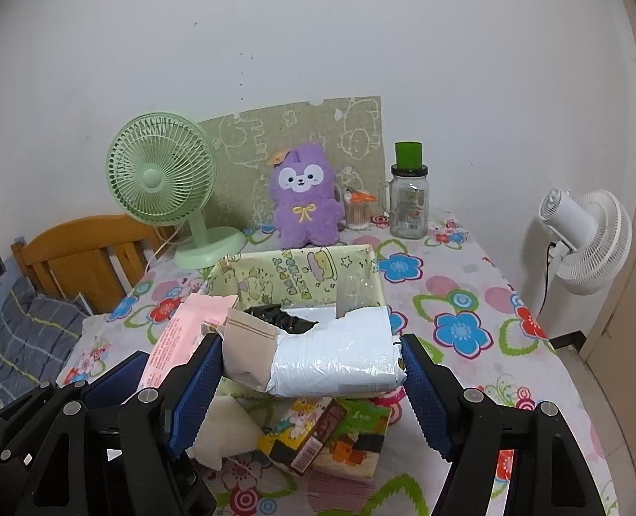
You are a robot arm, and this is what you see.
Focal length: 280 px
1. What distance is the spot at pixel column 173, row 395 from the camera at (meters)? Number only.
0.070
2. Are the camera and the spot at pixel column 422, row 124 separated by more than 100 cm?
no
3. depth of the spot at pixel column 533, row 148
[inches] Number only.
21.8
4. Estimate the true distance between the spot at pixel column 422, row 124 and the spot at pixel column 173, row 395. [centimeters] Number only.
66.6
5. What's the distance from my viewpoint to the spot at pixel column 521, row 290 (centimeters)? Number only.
77.6
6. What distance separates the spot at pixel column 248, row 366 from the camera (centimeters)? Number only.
11.0
